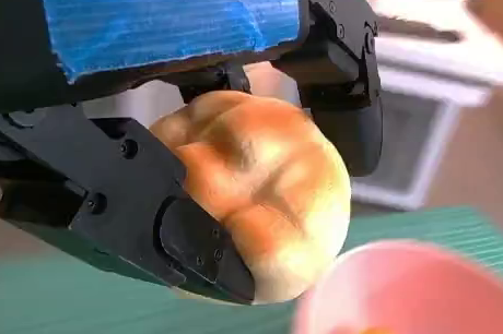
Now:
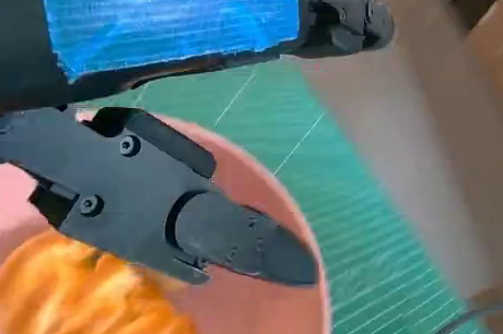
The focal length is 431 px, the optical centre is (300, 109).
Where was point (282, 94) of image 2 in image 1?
[467, 225]
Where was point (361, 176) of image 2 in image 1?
out of view
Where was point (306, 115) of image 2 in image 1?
[493, 242]
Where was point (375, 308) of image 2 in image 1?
out of view
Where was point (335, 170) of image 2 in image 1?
out of view
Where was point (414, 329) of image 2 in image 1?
out of view
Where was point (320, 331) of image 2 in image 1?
out of view
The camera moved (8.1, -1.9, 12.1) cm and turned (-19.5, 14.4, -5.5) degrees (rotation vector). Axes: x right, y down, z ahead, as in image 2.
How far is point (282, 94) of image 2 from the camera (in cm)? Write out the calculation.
Match in image 1: (467, 225)
Lens distortion: small
With the camera's turn undone = (467, 225) rotated by (19.5, -14.4, 5.5) degrees = (343, 82)
Disparity in x = 343 − 282 = 61 px
Pixels from centre = 343 − 300 = 43 px
Depth = (focal length × move right − pixels from centre × move ahead) ÷ disparity = (431 × 8.1 − 43 × 12.1) ÷ 61 = (3491.1 − 520.3) ÷ 61 = 2970.8 ÷ 61 = 48.7 cm
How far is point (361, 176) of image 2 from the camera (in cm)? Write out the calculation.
Match in image 1: out of view, so can't triangulate
Depth by eye ≈ 43.9 cm
